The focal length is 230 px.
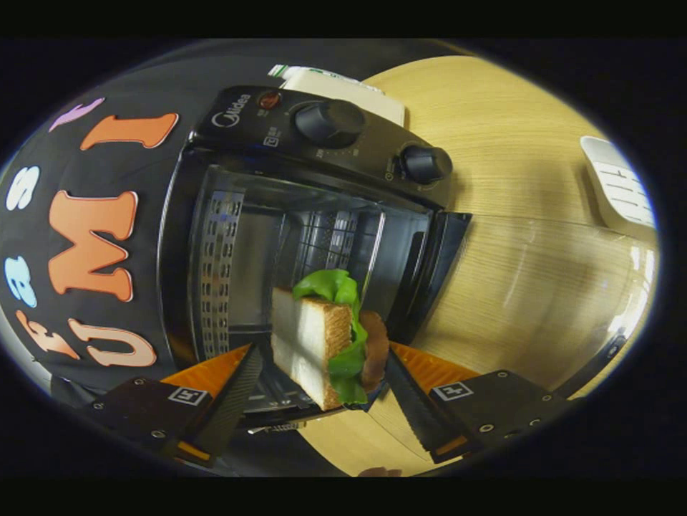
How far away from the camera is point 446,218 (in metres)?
0.180

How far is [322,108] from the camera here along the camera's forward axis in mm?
96

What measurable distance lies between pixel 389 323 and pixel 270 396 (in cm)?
17.6

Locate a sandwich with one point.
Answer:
(326, 344)

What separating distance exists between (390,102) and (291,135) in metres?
0.202

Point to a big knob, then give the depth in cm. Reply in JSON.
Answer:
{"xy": [329, 122], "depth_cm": 9.8}

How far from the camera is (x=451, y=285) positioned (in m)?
0.185

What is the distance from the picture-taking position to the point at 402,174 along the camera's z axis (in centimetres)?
14.9

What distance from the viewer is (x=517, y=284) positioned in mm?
135

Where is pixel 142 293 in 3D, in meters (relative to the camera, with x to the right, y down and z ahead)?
(-0.544, 0.105, 0.455)

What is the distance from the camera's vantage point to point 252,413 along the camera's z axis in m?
0.185

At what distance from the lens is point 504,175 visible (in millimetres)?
146

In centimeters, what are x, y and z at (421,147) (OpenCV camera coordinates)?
(5.7, -8.9, 14.2)

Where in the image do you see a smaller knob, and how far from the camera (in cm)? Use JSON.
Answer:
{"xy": [425, 163], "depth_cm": 13.8}

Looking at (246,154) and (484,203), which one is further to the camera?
(484,203)

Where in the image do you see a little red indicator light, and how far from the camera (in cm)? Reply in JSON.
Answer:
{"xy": [269, 100], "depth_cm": 9.1}

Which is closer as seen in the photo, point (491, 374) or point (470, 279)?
point (491, 374)

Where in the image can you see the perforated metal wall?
(220, 272)

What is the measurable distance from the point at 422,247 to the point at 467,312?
0.239ft

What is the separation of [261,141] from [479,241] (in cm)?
17.2

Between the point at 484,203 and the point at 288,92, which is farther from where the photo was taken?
the point at 484,203

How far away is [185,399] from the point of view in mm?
57

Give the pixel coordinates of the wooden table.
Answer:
[498,122]
